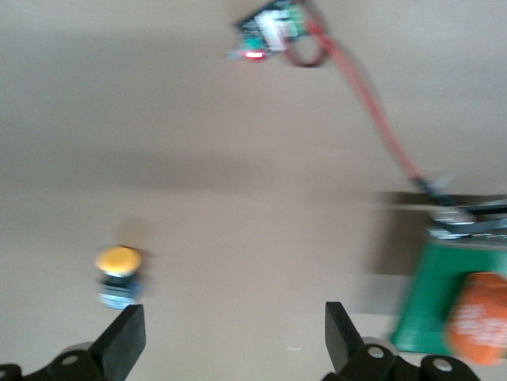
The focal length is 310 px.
For pointing at the orange can, the required shift in the wrist image is down.
The sideways correction needed to align the end effector with the orange can is 23.0 cm to the right.
The gripper's remaining advance to be level with the orange can is 13.3 cm.
